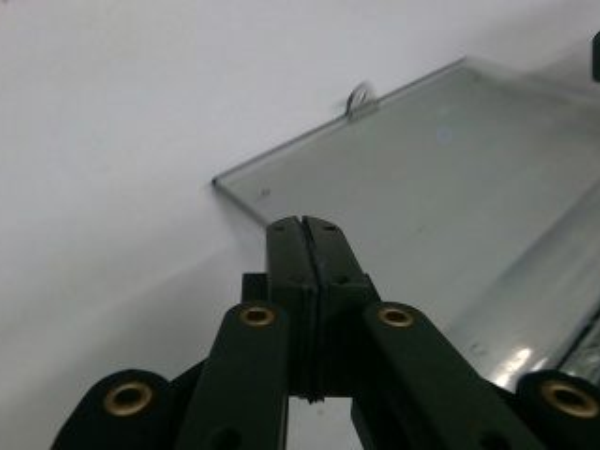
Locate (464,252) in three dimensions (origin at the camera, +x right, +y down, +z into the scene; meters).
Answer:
(0.067, 0.011, 0.175)

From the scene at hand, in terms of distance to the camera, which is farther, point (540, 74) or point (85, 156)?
point (540, 74)

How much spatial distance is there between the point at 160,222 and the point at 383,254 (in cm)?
8.8

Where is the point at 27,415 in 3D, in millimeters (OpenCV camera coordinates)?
(-77, 54, 108)

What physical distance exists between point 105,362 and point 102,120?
4.21 inches

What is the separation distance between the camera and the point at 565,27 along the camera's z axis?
314 millimetres

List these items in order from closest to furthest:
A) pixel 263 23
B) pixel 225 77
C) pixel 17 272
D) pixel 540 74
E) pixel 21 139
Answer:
pixel 17 272 → pixel 21 139 → pixel 225 77 → pixel 263 23 → pixel 540 74

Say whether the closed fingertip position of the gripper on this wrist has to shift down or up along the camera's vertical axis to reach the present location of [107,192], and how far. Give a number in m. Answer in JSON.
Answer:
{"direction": "up", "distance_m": 0.020}

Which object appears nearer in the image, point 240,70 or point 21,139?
point 21,139

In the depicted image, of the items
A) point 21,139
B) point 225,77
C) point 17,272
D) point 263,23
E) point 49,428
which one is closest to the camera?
point 49,428

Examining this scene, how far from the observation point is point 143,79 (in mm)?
193

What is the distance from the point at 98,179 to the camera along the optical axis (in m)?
0.156

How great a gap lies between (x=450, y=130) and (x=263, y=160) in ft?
0.340

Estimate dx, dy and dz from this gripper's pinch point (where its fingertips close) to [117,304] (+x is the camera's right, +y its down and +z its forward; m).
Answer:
(-0.061, 0.019, 0.017)

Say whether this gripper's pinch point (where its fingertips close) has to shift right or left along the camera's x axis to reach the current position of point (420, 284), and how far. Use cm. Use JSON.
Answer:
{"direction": "right", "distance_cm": 4.7}

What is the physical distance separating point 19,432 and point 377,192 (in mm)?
154

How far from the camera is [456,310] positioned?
15.8 cm

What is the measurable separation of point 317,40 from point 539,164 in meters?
0.138

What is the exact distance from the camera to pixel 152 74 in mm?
196

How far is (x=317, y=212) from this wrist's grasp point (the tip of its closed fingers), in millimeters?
58

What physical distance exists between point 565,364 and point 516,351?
0.016 meters

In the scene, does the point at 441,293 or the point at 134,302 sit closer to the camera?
the point at 134,302

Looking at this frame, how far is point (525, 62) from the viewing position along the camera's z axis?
27.3cm

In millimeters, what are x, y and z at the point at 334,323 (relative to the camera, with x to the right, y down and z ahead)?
(6, 18, 74)

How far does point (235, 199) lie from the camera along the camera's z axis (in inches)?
6.48

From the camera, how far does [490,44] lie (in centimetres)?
27.8

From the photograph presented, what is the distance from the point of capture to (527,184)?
207mm
